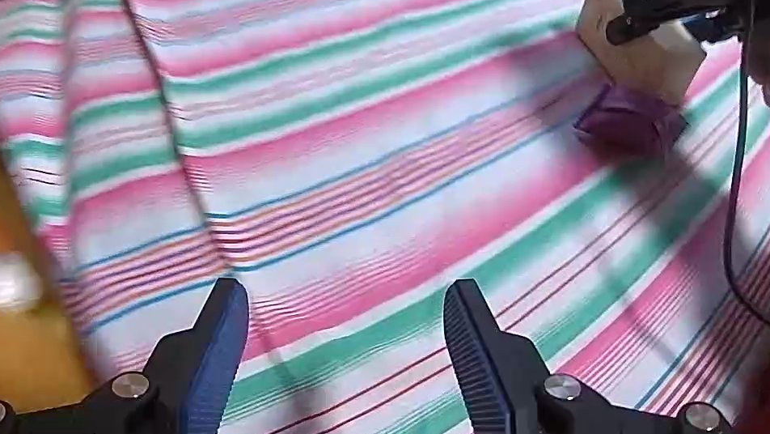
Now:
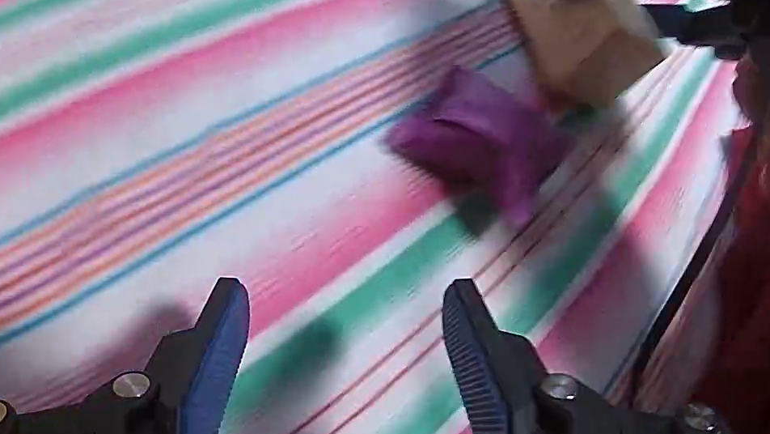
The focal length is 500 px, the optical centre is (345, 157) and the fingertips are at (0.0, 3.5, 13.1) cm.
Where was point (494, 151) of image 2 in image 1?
[652, 123]
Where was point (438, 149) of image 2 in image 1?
[612, 127]
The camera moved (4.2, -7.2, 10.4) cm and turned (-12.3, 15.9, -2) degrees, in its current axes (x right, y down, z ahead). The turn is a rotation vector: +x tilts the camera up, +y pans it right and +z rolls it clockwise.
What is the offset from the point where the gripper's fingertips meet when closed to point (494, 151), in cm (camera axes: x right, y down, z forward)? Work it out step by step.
Match in image 1: (652, 123)
Lens distortion: noticeable, but triangulation still works here
Corrected for the turn = (652, 123) rotated by (12.3, -15.9, 2) degrees = (494, 30)
Shift in y = 30 - 151 = -121 px
Pixels from centre = 30 - 157 = -127 px
Depth = (focal length · move down - pixels from centre · move ahead) / shift = (500 · (-7.2) - (-127) · 10.4) / (-121) = (-3600 - (-1320.8)) / (-121) = -2279.2 / (-121) = 18.8 cm
Right of the camera ≈ 5.8 cm
Down from the camera ≈ -0.2 cm
Offset = (right, down, depth) - fingertips = (5.8, -0.2, 18.8) - (0.0, 3.5, 13.1) = (5.8, -3.7, 5.7) cm
Between the fingers? no
